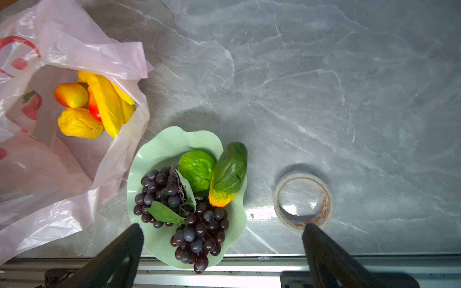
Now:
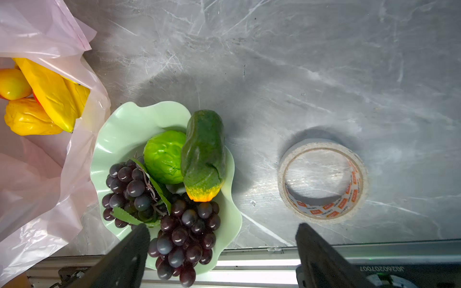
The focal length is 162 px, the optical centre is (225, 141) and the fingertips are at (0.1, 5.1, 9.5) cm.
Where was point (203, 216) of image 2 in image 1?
[217, 217]
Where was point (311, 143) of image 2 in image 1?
[298, 173]
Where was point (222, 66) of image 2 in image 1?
[242, 112]
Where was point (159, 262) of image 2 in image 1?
[179, 251]
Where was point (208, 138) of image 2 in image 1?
[241, 159]
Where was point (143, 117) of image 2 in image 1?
[182, 138]
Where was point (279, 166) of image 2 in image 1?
[274, 188]
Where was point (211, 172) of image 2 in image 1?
[237, 181]
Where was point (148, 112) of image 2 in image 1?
[189, 136]
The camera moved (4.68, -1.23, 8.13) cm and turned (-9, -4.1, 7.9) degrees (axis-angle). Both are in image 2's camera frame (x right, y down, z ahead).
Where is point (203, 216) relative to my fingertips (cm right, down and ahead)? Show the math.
Match in image 1: (217, 217)
Lens distortion: small
Without the rotation = (217, 217) rotated by (9, 4.1, -7.9) degrees = (237, 188)
Shift in x = 237 - 203 = 34 px
Pixels from centre = 237 - 225 = 12 px
Depth = (focal length * move right - pixels from centre * move ahead) / shift = (162 * 4.68 - 12 * 8.13) / 34 = (758.16 - 97.56) / 34 = 660.6 / 34 = 19.4 cm
Right of the camera ≈ -2.7 cm
Down from the camera ≈ 8.4 cm
Offset = (right, down, depth) - fingertips = (-2.7, 8.4, 19.4) - (0.1, 5.1, 9.5) = (-2.8, 3.3, 9.9) cm
If I closed now, would that point be between the fingertips? no
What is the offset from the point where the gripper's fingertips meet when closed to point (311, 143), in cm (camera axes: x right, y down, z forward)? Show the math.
Match in image 1: (298, 173)
Lens distortion: small
Without the rotation = (298, 173) rotated by (9, 4.1, -7.9) degrees = (313, 137)
Shift in y = 137 - 143 = -6 px, too small to triangulate
Depth ≈ 18.0 cm
Right of the camera = (x - centre x) * depth / focal length = (311 - 225) * 18.0 / 162 = 9.6 cm
Down from the camera = (y - centre y) * depth / focal length = (143 - 141) * 18.0 / 162 = 0.2 cm
Offset = (right, down, depth) - fingertips = (9.6, 0.2, 18.0) - (0.1, 5.1, 9.5) = (9.5, -4.9, 8.5) cm
If I closed now, would that point be between the fingertips? no
